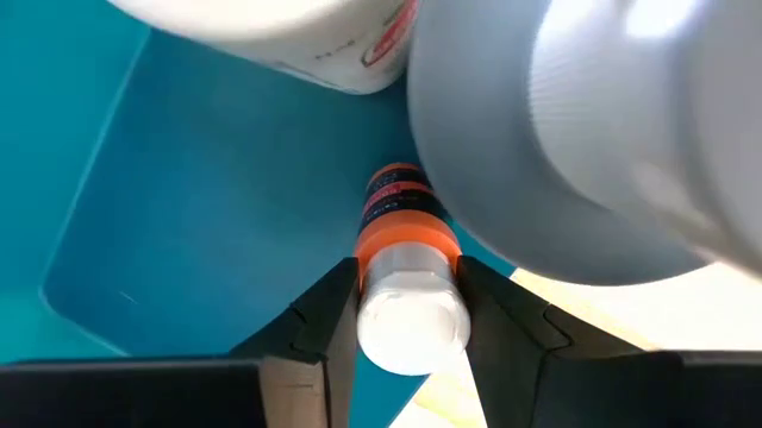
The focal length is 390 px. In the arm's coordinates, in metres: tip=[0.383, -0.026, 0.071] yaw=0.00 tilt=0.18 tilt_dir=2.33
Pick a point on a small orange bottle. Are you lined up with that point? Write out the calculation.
Small orange bottle: pixel (399, 220)
Going straight down, the gripper lands at: (417, 276)
Gap right in the picture ≈ -0.006 m
Gap up in the picture ≈ 0.014 m
Picture right, in the arm's axes = (cos(yaw), sin(yaw)) = (cos(0.00), sin(0.00)) = (1.000, 0.000)
Picture up, in the arm's axes = (-sin(yaw), cos(yaw)) = (0.000, 1.000)
Move = gap right · picture right + gap up · picture up = -0.006 · (1.000, 0.000) + 0.014 · (0.000, 1.000) = (-0.006, 0.014) m
New position = tip + move = (0.383, -0.026) + (-0.006, 0.014) = (0.377, -0.012) m
Distance to move = √((-0.006)² + 0.014²) = 0.015 m
Lined up (within 0.02 m)? 0.015 < 0.02, so yes
